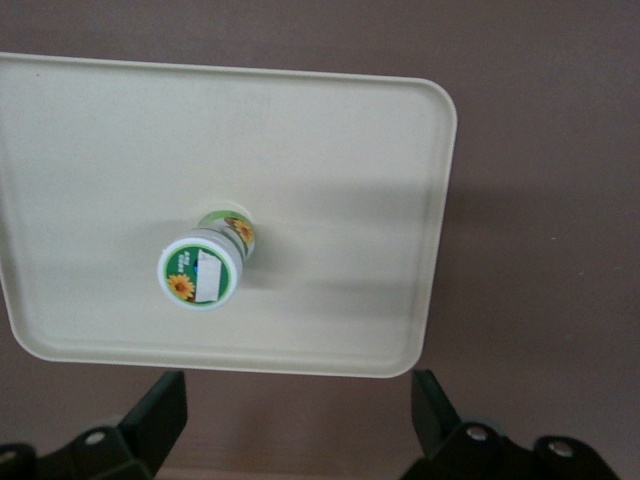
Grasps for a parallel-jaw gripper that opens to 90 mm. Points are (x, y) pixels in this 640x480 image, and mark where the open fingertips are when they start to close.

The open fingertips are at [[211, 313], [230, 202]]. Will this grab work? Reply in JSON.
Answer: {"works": true}

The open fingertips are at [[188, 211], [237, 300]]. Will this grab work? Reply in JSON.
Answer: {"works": true}

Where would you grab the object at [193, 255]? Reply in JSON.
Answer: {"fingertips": [[166, 227], [252, 287]]}

